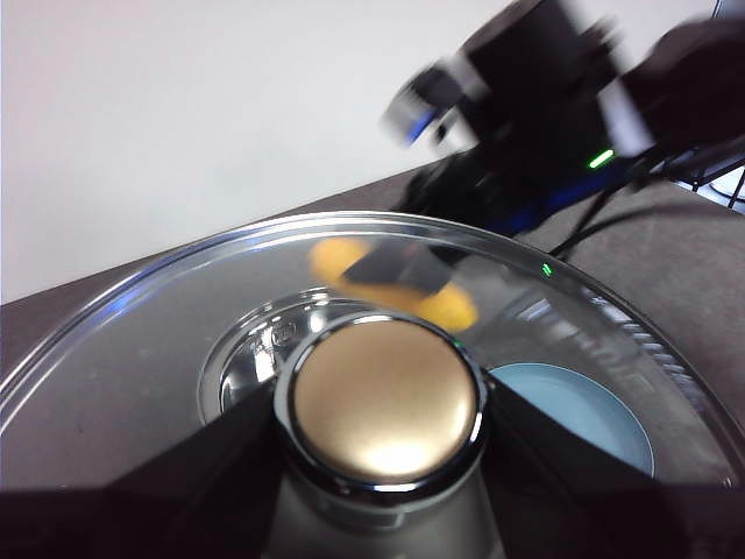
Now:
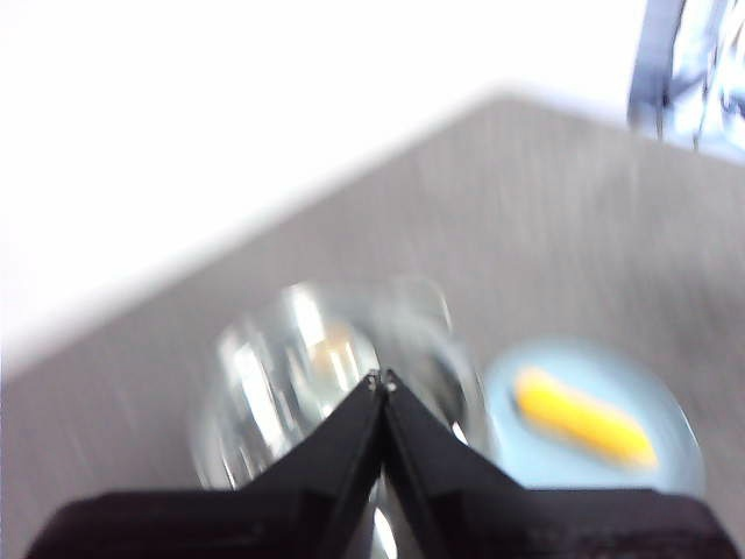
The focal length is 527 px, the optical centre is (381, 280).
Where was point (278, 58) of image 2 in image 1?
[335, 52]
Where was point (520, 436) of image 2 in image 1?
hidden
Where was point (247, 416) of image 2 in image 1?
[250, 362]
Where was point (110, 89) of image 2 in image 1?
[178, 55]
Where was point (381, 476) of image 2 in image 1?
on the gripper
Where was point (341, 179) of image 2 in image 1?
[375, 175]
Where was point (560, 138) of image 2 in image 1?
hidden
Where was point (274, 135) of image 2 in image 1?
[319, 123]
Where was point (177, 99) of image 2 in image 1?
[236, 75]
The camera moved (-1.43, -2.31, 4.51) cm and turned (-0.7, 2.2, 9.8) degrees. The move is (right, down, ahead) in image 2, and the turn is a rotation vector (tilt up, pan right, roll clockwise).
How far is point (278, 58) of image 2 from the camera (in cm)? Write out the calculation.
Match in image 1: (335, 52)
Lens distortion: small
Without the rotation = (335, 52) rotated by (0.7, -2.2, -9.8) degrees = (275, 56)
Shift in x = 275 - 278 = -3 px, too small to triangulate
Depth by eye ≈ 81.6 cm
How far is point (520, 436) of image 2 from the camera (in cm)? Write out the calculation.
Match in image 1: hidden, so can't triangulate
Depth by eye ≈ 54.9 cm
